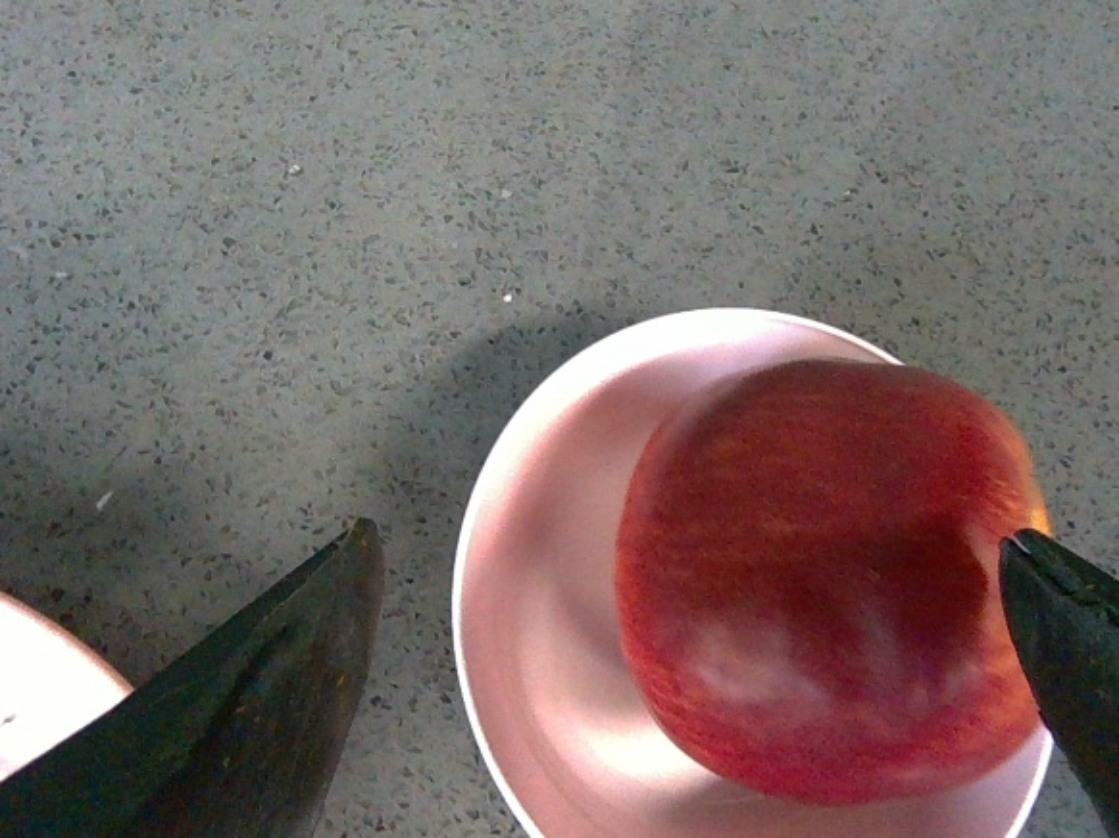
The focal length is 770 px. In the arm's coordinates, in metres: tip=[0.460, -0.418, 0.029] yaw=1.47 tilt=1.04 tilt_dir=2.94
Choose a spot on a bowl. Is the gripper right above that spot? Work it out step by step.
Bowl: pixel (579, 756)
Spot straight below the gripper: (656, 581)
Offset right in the image ≈ 0.000 m
Offset up in the image ≈ -0.019 m
Image right, in the arm's axes = (cos(yaw), sin(yaw)) = (cos(1.47), sin(1.47)) = (0.101, 0.995)
Image up, in the arm's axes = (-sin(yaw), cos(yaw)) = (-0.995, 0.101)
Move = offset right × image right + offset up × image up = 0.000 × (0.101, 0.995) + (-0.019) × (-0.995, 0.101) = (0.019, -0.002) m
Target = tip + move = (0.460, -0.418) + (0.019, -0.002) = (0.479, -0.420) m
Distance to move = √(0.019² + (-0.002)²) = 0.019 m
Lined up (within 0.02 m)? 0.019 < 0.02, so yes
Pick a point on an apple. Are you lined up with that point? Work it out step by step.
Apple: pixel (821, 510)
Spot straight below the gripper: (656, 581)
Offset right in the image ≈ 0.021 m
Offset up in the image ≈ 0.008 m
Image right, in the arm's axes = (cos(yaw), sin(yaw)) = (cos(1.47), sin(1.47)) = (0.101, 0.995)
Image up, in the arm's axes = (-sin(yaw), cos(yaw)) = (-0.995, 0.101)
Move = offset right × image right + offset up × image up = 0.021 × (0.101, 0.995) + 0.008 × (-0.995, 0.101) = (-0.006, 0.022) m
Target = tip + move = (0.460, -0.418) + (-0.006, 0.022) = (0.454, -0.396) m
Distance to move = √((-0.006)² + 0.022²) = 0.023 m
Lined up (within 0.02 m)? 0.023 ≥ 0.02, so no
